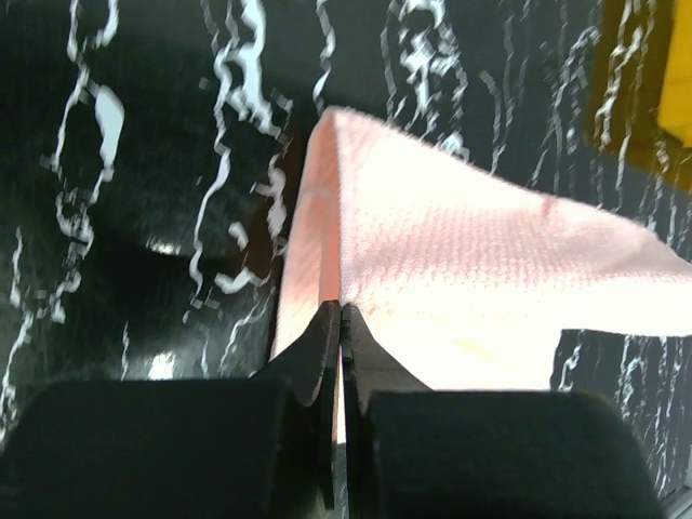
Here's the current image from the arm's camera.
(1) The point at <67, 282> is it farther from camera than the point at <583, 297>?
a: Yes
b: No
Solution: b
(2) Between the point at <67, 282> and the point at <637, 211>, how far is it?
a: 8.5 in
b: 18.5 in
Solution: b
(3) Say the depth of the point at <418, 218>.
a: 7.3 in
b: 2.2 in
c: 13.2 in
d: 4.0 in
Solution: a
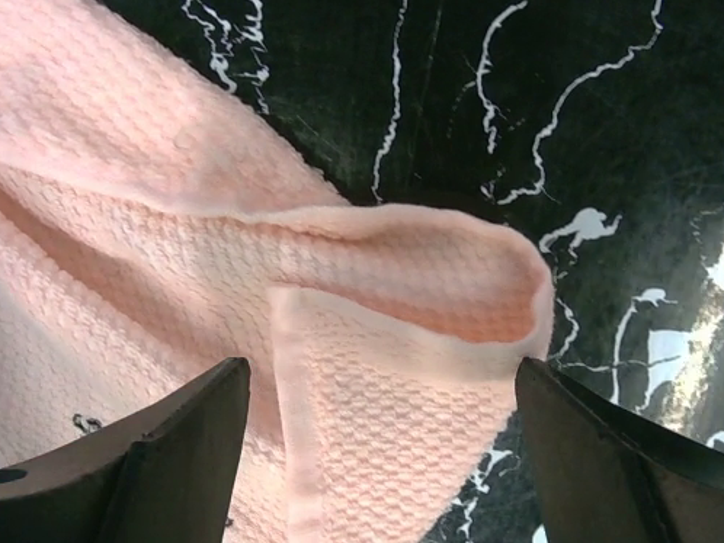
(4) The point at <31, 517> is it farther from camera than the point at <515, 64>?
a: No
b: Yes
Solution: a
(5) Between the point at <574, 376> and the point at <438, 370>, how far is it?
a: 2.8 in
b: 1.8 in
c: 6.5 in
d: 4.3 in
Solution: b
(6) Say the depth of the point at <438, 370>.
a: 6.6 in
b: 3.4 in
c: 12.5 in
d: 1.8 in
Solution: a
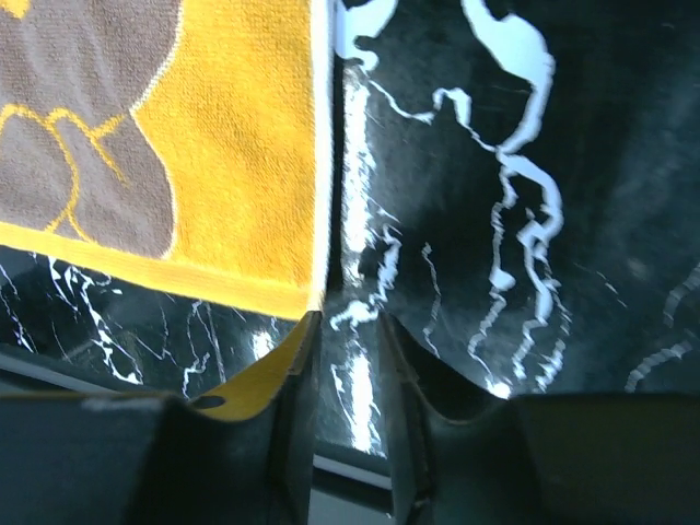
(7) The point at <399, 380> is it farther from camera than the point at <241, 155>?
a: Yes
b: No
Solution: b
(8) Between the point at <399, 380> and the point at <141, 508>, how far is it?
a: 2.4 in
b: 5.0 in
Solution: a
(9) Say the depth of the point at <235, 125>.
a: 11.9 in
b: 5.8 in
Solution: b
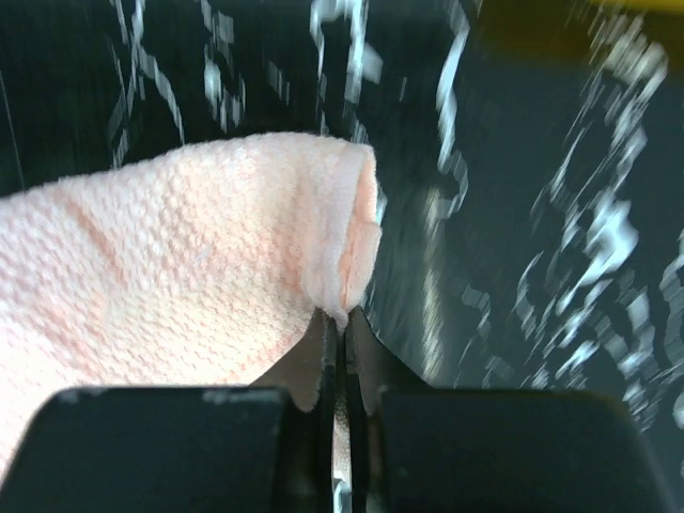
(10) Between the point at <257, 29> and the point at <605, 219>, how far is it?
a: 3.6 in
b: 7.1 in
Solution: b
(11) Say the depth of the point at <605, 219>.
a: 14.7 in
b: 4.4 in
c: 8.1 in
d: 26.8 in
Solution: c
